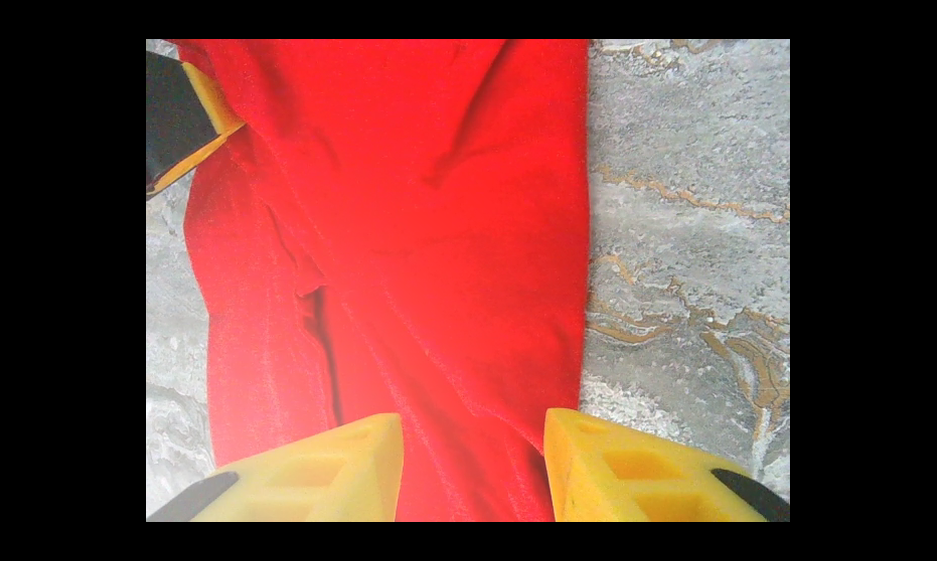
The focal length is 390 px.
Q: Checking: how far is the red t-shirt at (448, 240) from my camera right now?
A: 16.1 cm
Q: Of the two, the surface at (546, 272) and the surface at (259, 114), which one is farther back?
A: the surface at (259, 114)
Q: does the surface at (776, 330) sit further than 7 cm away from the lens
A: yes
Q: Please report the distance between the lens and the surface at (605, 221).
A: 13.8 cm
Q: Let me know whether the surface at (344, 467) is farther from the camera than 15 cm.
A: no
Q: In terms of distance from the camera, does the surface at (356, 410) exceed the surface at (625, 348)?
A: yes
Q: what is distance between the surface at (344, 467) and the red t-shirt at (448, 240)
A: 10.6 cm
